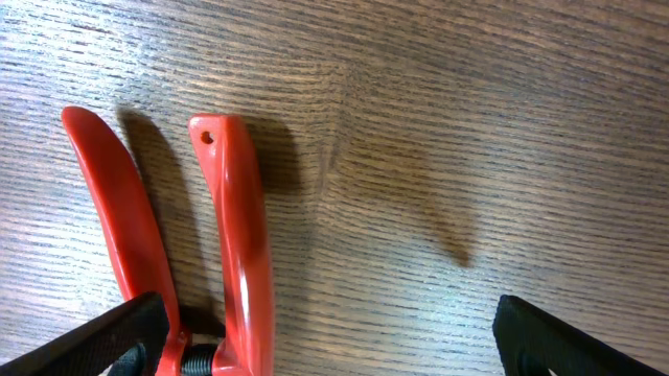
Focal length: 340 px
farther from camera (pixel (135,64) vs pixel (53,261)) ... pixel (53,261)
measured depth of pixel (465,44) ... 3 in
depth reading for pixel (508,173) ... 4 in
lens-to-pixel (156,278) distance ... 4 in
